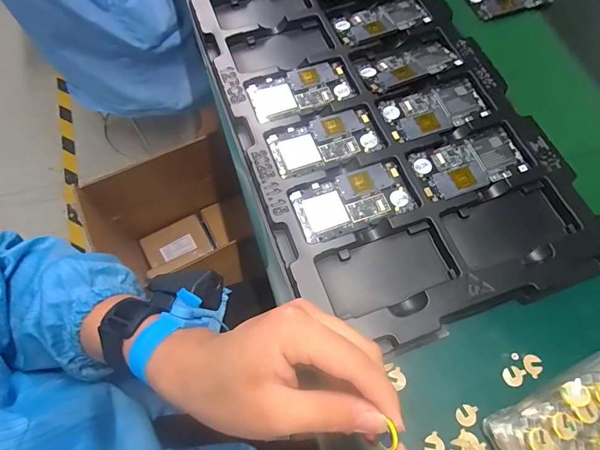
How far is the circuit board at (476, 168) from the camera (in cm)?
41.0
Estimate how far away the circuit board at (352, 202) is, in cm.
39.6
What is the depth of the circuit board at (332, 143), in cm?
42.3
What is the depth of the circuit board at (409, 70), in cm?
46.2
